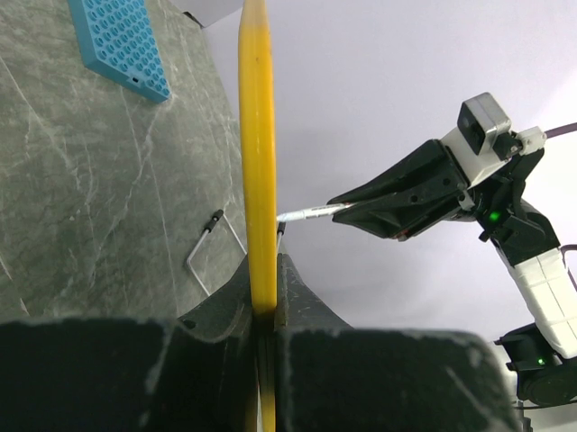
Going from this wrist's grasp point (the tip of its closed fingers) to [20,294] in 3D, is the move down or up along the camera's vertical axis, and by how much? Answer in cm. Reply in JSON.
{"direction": "down", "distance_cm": 3.5}

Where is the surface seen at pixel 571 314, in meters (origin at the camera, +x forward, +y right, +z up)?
(0.447, 0.363, -0.123)

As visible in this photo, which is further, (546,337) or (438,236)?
(438,236)

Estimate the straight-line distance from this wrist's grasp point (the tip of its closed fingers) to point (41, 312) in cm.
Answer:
20.4

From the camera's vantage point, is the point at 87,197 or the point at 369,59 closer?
the point at 87,197

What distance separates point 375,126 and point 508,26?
30.9 centimetres

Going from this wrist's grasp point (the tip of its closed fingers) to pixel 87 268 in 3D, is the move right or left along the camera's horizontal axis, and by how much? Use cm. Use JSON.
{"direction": "left", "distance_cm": 16.4}

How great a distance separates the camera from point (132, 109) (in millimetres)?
431

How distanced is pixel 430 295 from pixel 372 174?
1.038ft

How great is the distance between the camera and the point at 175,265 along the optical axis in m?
0.412

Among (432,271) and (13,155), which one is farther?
(432,271)

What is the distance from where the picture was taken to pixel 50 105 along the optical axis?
31.5cm

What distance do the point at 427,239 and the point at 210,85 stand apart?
577mm

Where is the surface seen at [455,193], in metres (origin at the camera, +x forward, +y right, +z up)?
(0.330, 0.158, 0.023)

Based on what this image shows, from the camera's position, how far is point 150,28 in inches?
19.49

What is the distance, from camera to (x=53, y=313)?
25.8 centimetres

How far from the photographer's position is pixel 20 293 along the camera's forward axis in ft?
0.788

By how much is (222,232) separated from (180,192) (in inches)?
4.03

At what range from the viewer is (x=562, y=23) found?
2.183 feet

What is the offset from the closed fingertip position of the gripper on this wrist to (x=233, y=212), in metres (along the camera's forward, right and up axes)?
(0.469, -0.087, 0.027)

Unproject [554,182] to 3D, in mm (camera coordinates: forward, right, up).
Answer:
(704, 540, 73)

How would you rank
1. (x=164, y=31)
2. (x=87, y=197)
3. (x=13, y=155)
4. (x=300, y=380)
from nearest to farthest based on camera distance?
(x=300, y=380)
(x=13, y=155)
(x=87, y=197)
(x=164, y=31)

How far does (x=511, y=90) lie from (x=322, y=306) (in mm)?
810

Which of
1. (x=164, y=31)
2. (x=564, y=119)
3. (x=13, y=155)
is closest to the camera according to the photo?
(x=13, y=155)

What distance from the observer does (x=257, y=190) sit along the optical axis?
0.078 m

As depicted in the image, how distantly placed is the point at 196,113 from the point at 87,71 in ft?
0.768

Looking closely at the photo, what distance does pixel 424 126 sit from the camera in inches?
29.55
